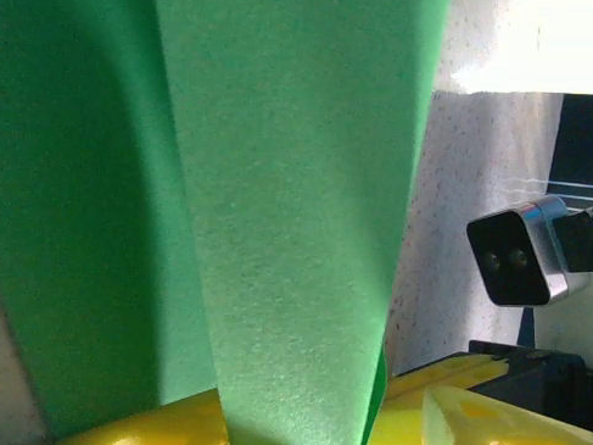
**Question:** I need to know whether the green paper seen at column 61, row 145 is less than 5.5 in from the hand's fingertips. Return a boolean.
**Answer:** true

